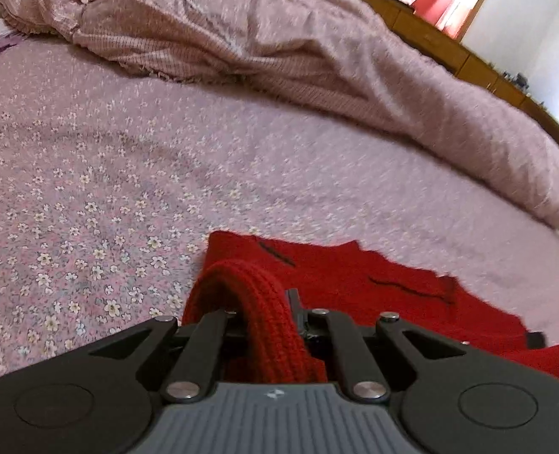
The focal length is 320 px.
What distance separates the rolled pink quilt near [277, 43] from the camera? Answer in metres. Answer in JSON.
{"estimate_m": 0.421}
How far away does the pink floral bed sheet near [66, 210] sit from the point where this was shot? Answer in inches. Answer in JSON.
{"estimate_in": 9.0}
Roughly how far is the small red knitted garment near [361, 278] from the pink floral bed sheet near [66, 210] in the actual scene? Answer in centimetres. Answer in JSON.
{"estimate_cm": 27.7}
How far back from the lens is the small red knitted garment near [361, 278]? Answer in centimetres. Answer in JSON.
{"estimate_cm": 29.1}
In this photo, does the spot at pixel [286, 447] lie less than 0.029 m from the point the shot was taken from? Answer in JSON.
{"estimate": false}
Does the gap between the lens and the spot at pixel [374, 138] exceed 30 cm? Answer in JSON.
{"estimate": true}
